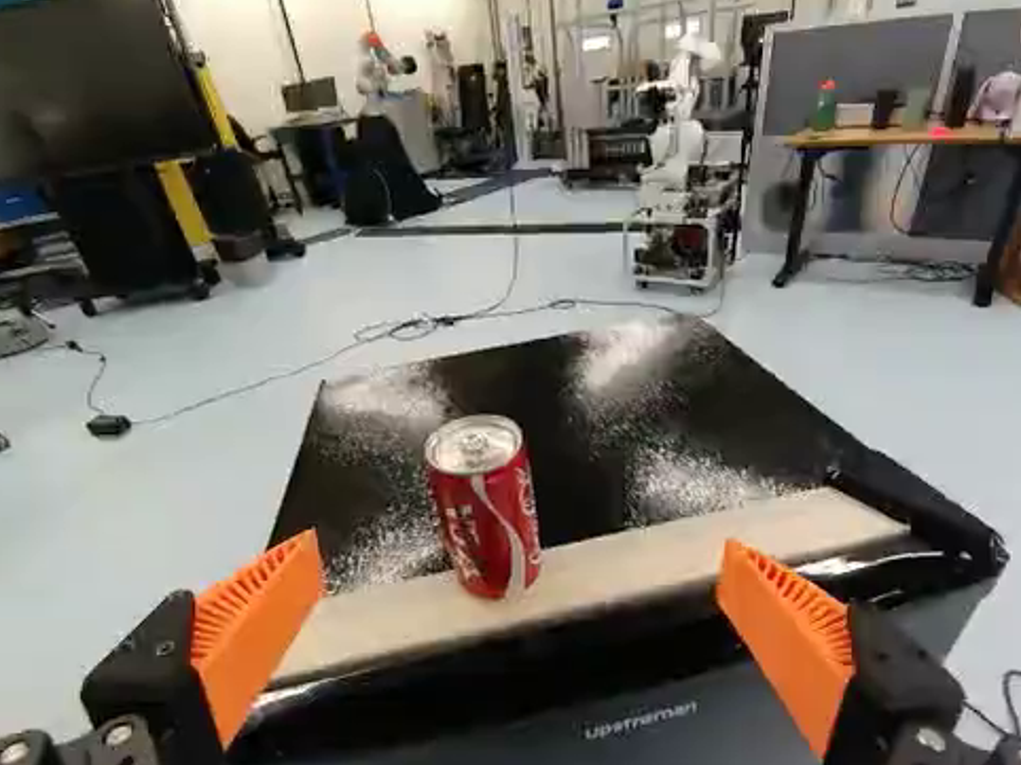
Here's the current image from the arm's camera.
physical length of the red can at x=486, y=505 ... 11.4 centimetres
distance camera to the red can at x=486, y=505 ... 27.1 centimetres
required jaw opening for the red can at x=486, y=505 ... 5.3 centimetres
